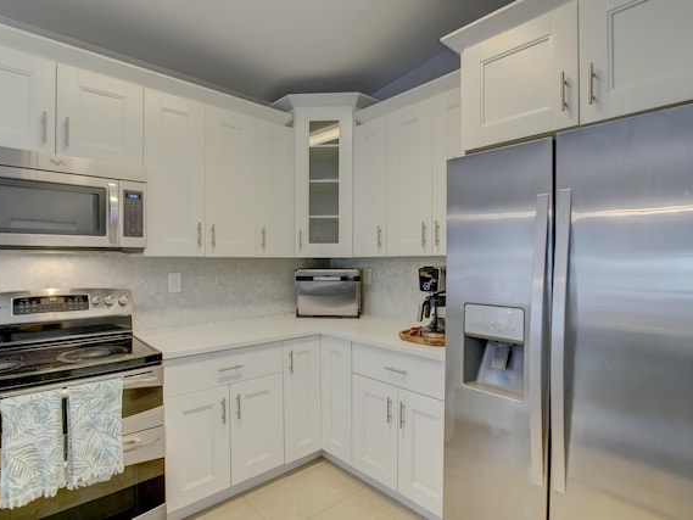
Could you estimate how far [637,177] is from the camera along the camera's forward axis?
3.54ft

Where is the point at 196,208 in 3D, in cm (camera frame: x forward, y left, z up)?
(209, 84, 28)

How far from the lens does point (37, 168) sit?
1541mm

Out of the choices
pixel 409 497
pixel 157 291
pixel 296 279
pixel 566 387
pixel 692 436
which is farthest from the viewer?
pixel 296 279

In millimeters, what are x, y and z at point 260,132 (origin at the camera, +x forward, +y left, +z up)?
(2374, 546, 804)

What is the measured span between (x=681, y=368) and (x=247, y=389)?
174 centimetres

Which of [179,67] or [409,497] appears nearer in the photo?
[409,497]

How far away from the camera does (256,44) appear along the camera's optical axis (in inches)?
85.9

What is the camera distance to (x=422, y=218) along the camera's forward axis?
2.17 meters

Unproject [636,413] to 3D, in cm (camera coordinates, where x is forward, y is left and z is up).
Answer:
(107, -79, -42)

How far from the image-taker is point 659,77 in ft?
3.73

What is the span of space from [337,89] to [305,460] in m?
2.52

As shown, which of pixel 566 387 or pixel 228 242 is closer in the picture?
pixel 566 387

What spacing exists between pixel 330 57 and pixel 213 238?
4.33 ft

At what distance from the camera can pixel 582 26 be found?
50.1 inches

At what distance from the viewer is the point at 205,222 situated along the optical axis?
83.6 inches

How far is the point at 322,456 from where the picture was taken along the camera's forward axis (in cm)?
239

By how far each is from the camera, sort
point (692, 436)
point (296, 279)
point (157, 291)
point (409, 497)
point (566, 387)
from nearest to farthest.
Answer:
point (692, 436) < point (566, 387) < point (409, 497) < point (157, 291) < point (296, 279)

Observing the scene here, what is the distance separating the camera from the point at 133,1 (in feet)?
5.83

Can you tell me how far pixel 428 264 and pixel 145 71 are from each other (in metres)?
1.92

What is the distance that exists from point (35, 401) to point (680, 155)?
2.12m

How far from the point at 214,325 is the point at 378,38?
198 centimetres

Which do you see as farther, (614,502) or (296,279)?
(296,279)
